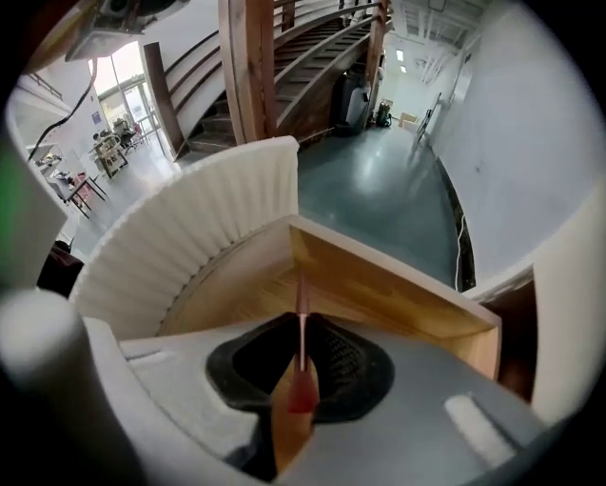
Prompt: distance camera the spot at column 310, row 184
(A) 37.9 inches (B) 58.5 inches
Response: A

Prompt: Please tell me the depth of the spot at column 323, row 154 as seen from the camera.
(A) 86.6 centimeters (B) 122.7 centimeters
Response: B

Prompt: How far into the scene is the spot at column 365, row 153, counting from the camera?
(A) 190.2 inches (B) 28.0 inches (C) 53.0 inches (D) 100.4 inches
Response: C

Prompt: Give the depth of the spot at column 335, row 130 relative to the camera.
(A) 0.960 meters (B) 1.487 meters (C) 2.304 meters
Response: B

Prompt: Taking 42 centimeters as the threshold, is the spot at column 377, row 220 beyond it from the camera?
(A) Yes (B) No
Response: A

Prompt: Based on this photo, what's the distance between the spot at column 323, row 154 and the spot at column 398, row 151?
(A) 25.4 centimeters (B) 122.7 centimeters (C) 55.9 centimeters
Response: B

